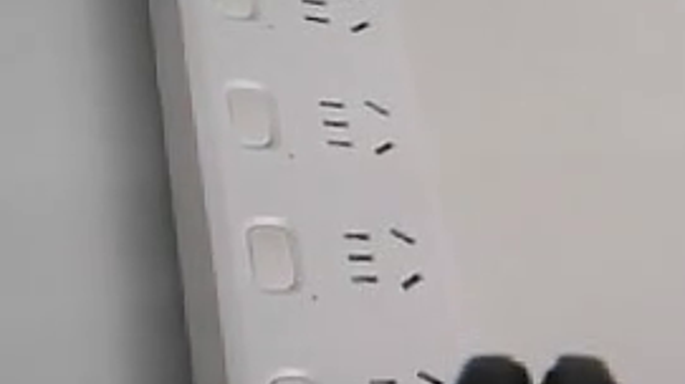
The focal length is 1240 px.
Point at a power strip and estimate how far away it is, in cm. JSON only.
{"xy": [327, 354], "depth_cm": 31.6}
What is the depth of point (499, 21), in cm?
45.3
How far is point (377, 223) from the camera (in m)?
0.345
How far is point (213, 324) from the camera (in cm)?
31.0
